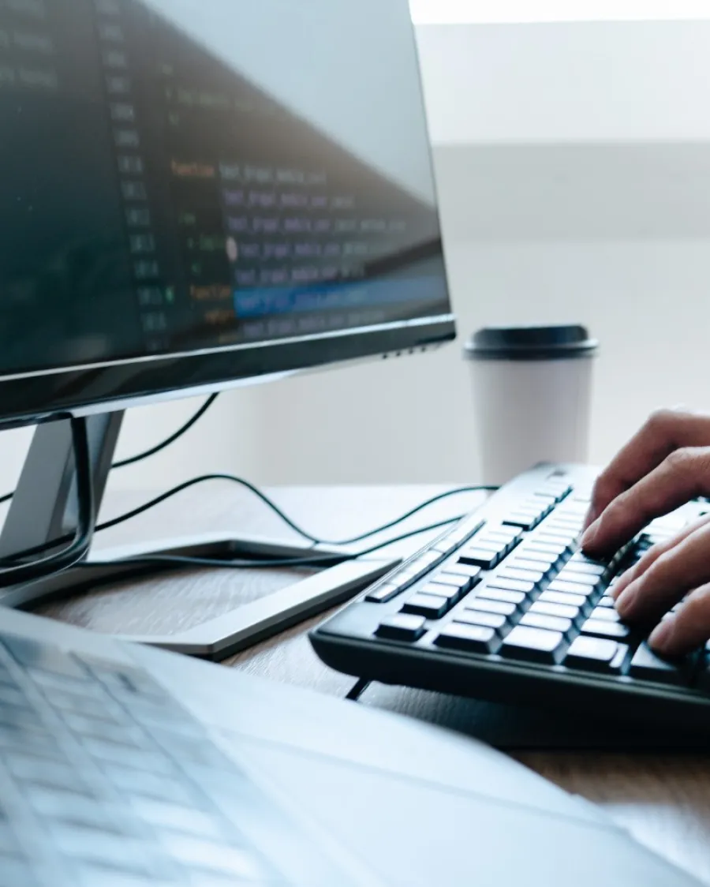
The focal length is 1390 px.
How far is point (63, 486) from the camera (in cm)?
63.8
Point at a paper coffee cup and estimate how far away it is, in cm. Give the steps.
Location: (529, 396)
Opposite edges: (513, 477), (543, 327)
Size in the image = √((543 - 513)² + (477 - 327)²) = 153 px
Actual size ≈ 10.4 cm
Depth = focal length · actual size / size in the image = 1390 · 10.4 / 153 = 94.5 cm
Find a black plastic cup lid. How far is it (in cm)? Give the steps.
Location: (531, 343)
Opposite edges: (465, 345), (596, 342)
Size in the image = √((596 - 465)² + (345 - 342)²) = 131 px
Actual size ≈ 8.8 cm
Depth = focal length · actual size / size in the image = 1390 · 8.8 / 131 = 93.4 cm
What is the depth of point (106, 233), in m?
0.561
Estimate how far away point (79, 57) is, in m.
0.558
